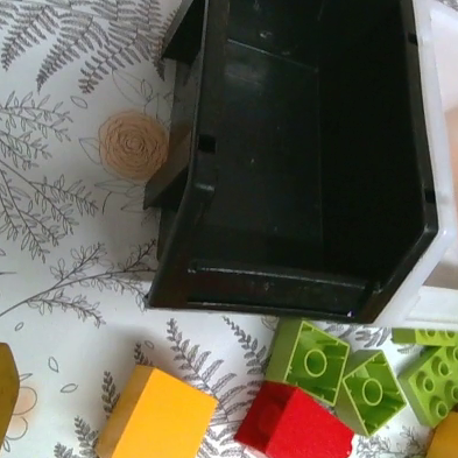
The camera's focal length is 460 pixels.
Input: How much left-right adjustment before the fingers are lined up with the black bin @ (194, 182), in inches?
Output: From here, 0.6 in to the left.
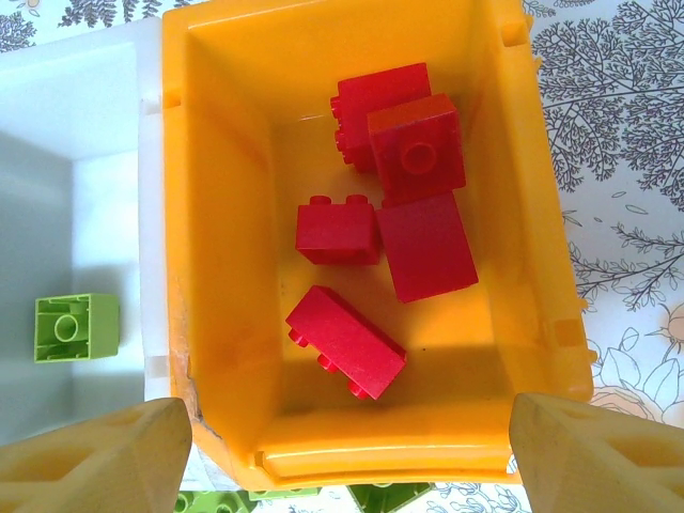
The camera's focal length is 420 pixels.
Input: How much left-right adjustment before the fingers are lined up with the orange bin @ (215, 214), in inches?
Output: From here, 1.9 in to the left.
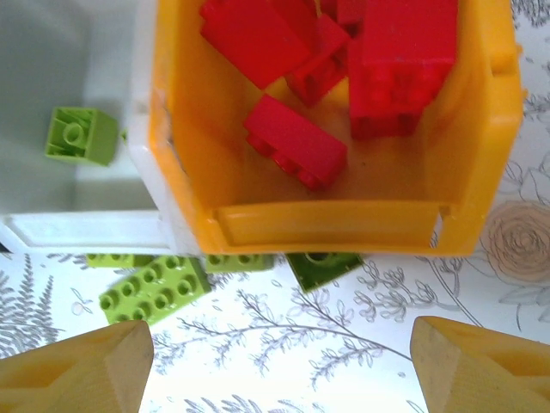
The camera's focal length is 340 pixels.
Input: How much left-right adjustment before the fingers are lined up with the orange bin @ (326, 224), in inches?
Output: From here, 0.8 in to the right.
